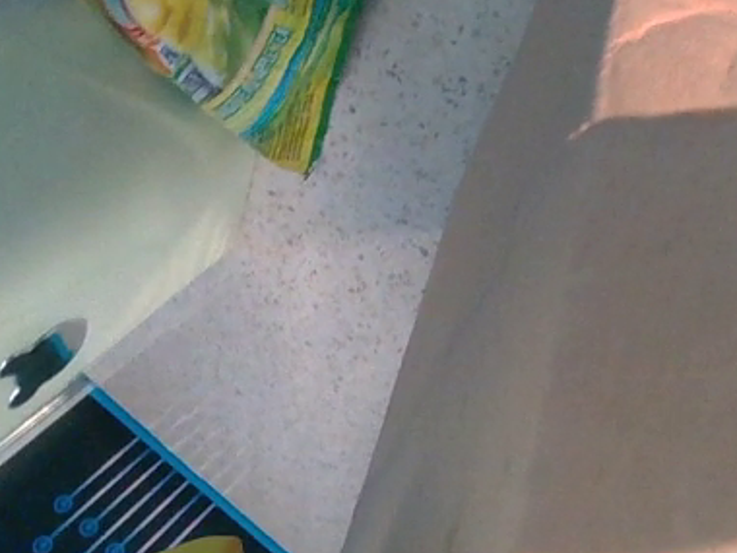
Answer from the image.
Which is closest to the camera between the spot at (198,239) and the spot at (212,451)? the spot at (198,239)
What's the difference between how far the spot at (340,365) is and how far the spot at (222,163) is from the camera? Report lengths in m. 0.081 meters
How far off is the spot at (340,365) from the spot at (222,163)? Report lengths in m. 0.134 meters
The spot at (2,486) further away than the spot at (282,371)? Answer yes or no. yes
